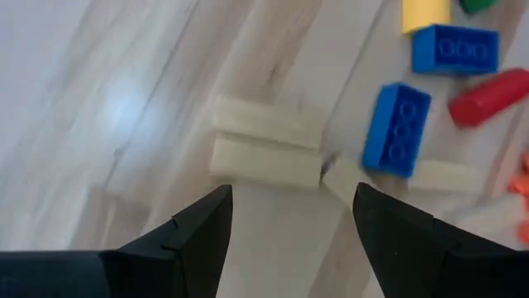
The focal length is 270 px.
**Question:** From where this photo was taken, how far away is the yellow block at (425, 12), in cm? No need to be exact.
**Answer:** 20 centimeters

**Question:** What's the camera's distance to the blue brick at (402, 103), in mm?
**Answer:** 194 millimeters

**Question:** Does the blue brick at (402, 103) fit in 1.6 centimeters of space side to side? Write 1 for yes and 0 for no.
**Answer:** 0

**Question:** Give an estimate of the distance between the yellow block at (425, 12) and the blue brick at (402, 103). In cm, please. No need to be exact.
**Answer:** 7 centimeters

